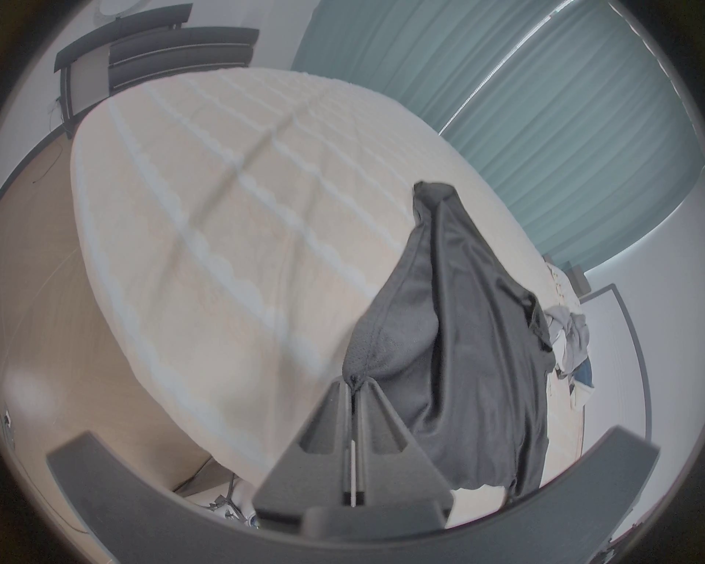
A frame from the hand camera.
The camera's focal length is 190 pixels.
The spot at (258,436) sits 8.9 centimeters from the camera.
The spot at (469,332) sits 20.8 centimeters from the camera.
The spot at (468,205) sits 43.5 centimeters from the camera.
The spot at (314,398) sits 11.3 centimeters from the camera.
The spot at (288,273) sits 14.1 centimeters from the camera.
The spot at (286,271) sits 14.1 centimeters from the camera.
